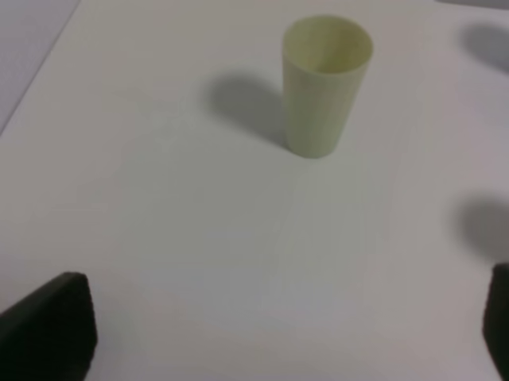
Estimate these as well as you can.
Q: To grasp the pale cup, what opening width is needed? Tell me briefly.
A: To grasp the pale cup, the gripper must open about 2.1 inches.
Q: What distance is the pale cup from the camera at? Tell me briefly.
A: From where the picture was taken, the pale cup is about 12.5 inches away.
